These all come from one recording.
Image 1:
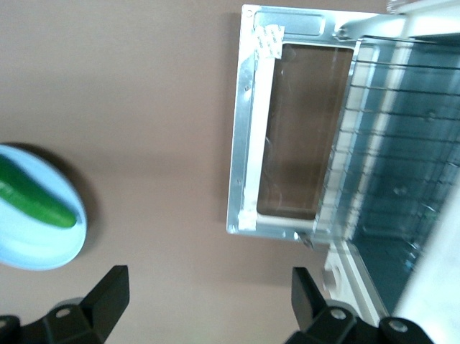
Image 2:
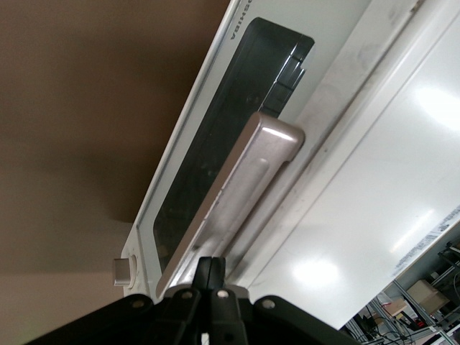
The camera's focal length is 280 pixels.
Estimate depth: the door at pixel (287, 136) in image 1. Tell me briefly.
37.9 centimeters, roughly.
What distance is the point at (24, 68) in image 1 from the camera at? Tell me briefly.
The point at (24, 68) in image 1 sits about 35.4 centimeters away.
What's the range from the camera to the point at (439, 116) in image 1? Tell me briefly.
Estimated at 31.2 centimeters.
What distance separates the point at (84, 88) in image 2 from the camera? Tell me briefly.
Its depth is about 25.7 centimeters.
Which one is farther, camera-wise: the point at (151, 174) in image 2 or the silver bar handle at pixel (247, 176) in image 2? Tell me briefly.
The point at (151, 174) in image 2 sits farther back.
